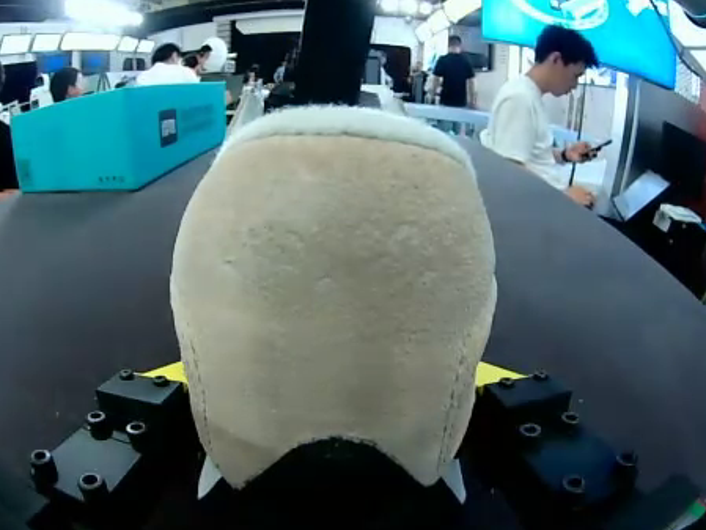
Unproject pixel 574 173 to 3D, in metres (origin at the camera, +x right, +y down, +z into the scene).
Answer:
(1.319, -0.497, 1.594)

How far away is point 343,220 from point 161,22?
693.2 centimetres

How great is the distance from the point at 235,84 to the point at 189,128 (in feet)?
6.077

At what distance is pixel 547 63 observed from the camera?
2.978 feet

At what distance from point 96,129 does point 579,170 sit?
224.9 centimetres

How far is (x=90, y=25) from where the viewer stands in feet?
10.185

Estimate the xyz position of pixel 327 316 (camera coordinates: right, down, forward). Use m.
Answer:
(-0.004, 0.008, 0.050)

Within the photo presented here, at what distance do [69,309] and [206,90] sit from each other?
52.2 cm

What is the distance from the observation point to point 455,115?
195.6cm

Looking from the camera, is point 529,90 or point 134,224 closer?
point 134,224

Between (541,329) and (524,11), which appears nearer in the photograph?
(541,329)

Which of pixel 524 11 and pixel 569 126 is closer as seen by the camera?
pixel 524 11

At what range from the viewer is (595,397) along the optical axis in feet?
0.440

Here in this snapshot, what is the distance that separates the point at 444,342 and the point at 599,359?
6.99 inches

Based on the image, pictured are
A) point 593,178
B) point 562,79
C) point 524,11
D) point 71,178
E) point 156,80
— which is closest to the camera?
point 71,178

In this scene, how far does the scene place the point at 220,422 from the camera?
56 millimetres

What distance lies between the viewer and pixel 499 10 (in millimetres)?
1061

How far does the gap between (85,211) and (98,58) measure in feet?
20.581

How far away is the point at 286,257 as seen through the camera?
49 millimetres

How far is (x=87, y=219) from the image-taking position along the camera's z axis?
0.926 ft

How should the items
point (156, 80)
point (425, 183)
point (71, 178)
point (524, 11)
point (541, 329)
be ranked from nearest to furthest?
1. point (425, 183)
2. point (541, 329)
3. point (71, 178)
4. point (524, 11)
5. point (156, 80)

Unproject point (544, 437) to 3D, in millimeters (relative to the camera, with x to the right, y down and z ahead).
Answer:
(42, 39, 57)

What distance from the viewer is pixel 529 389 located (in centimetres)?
7.3
